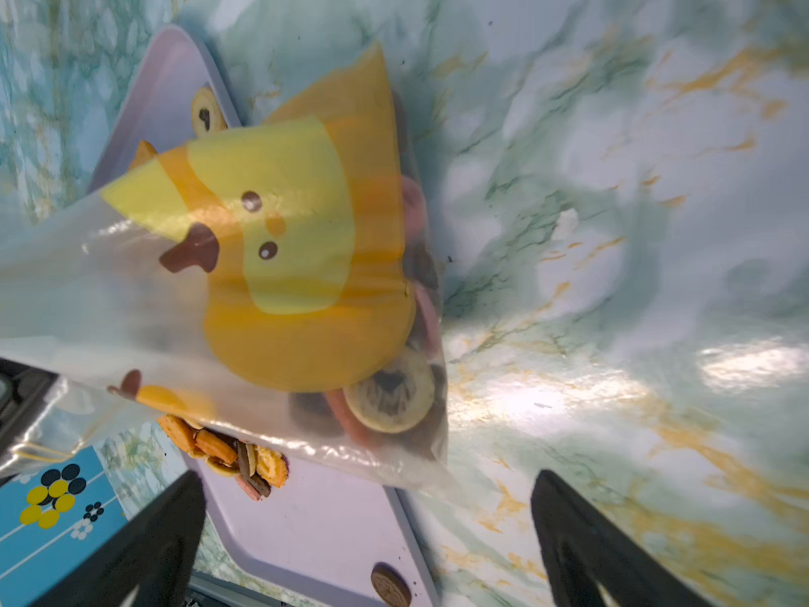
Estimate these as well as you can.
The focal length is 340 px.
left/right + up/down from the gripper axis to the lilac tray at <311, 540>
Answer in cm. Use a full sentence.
Move the gripper 3.8 centimetres to the left and 18.7 centimetres down.
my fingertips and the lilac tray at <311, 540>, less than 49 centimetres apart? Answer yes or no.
yes
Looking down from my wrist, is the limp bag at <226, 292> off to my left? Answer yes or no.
yes
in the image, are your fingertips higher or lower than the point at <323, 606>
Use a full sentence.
The fingertips are higher in the image.
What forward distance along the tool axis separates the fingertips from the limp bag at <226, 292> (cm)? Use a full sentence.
In the pointing direction, the distance still to close between the jaws and the limp bag at <226, 292> is 3.8 centimetres.
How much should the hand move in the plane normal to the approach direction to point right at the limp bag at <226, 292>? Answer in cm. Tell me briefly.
Shift 4.4 centimetres to the left and 3.9 centimetres up.
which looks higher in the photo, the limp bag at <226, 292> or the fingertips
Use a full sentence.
In the photo, the limp bag at <226, 292> appears higher than the fingertips.
